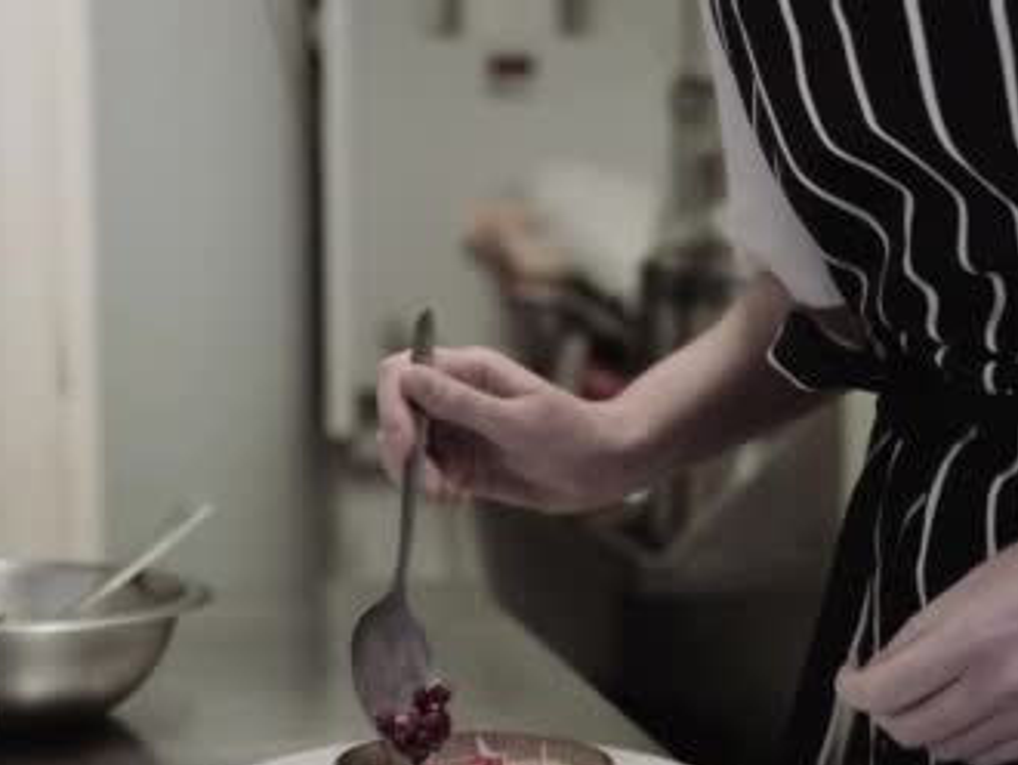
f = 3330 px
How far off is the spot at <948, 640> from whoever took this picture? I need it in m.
1.63
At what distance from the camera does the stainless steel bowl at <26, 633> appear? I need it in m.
1.95
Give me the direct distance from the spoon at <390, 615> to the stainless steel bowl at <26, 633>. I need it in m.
0.23
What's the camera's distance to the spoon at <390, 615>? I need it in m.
1.88
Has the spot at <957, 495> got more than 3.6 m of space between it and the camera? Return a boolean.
False
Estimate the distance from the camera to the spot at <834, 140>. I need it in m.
1.81
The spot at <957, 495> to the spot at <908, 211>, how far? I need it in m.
0.16
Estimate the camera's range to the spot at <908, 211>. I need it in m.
1.79
